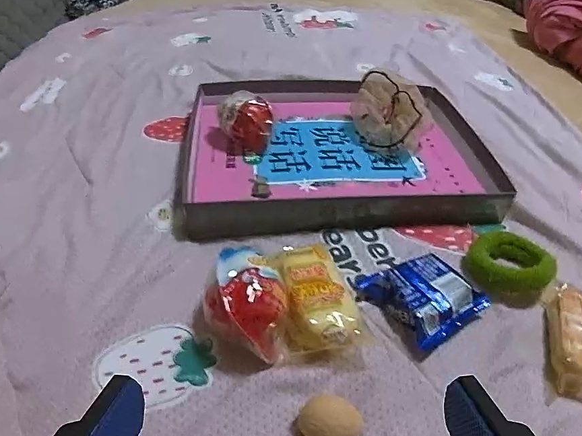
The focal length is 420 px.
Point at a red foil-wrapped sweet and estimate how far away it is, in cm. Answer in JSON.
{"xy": [246, 119], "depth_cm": 39.0}
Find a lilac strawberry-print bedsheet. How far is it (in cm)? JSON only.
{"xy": [21, 268], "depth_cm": 28.4}
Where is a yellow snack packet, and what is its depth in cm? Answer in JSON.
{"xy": [325, 316], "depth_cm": 25.0}
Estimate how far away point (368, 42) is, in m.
0.653
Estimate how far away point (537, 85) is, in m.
0.656
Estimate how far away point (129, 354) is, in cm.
24.7
